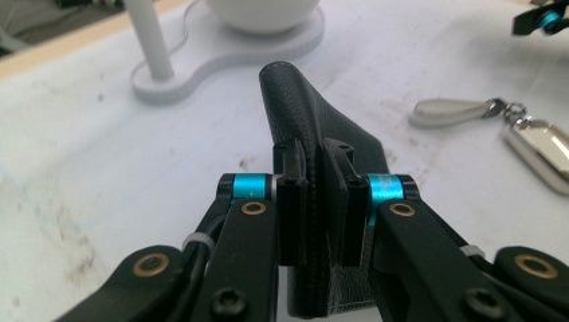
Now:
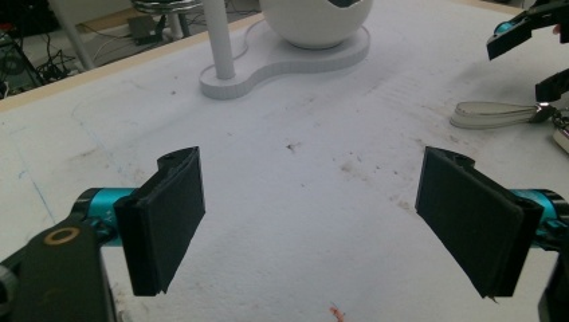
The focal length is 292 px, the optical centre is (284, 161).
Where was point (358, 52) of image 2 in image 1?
[312, 40]
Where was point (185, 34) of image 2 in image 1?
[118, 1]
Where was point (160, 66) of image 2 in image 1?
[81, 60]
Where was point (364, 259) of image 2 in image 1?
hidden
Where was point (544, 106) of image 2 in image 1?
[497, 100]
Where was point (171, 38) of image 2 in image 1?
[102, 0]
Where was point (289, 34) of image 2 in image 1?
[233, 21]
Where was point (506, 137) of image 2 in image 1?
[462, 136]
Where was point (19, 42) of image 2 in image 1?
out of view
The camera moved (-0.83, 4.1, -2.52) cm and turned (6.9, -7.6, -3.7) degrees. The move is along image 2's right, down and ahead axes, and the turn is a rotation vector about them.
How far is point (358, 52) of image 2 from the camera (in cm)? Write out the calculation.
Same point in image 1: (312, 40)
Lens distortion: small
Corrected for the turn = (312, 40) rotated by (-6.9, 7.6, 3.7) degrees = (356, 80)
Disparity in y = 80 - 52 = 28 px
Pixels from centre = 80 - 161 = -81 px
Depth = (focal length * move down - pixels from centre * move ahead) / disparity = (292 * 4.1 - (-81) * (-2.52)) / 28 = (1197.2 - 204.12) / 28 = 993.08 / 28 = 35.5 cm
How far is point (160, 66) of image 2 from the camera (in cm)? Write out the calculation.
Same point in image 1: (81, 60)
Lens distortion: small
Corrected for the turn = (81, 60) rotated by (-6.9, 7.6, 3.7) degrees = (144, 94)
Disparity in y = 94 - 66 = 28 px
Pixels from centre = 94 - 161 = -67 px
Depth = (focal length * move down - pixels from centre * move ahead) / disparity = (292 * 4.1 - (-67) * (-2.52)) / 28 = (1197.2 - 168.84) / 28 = 1028.36 / 28 = 36.7 cm
